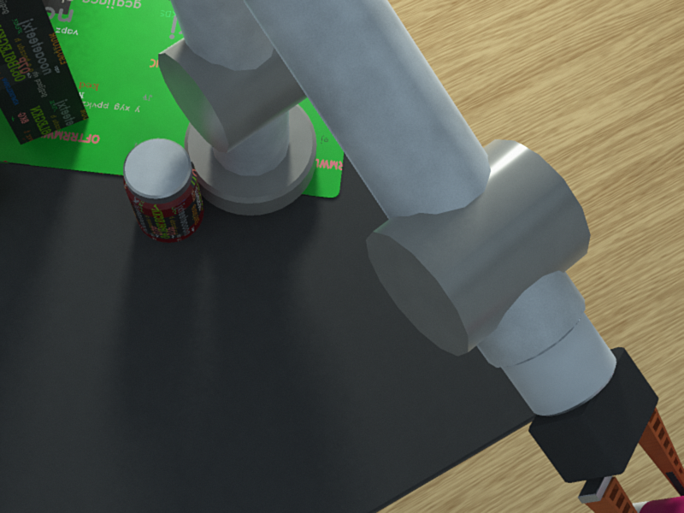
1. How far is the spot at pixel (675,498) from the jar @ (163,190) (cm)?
47.6 centimetres.
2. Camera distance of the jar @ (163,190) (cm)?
83.1 centimetres.
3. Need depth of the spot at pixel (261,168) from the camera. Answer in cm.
89.8 centimetres.
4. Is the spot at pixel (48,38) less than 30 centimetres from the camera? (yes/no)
No.
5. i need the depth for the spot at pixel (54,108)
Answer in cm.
92.4 centimetres.
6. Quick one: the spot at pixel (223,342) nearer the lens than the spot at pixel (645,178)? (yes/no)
Yes.
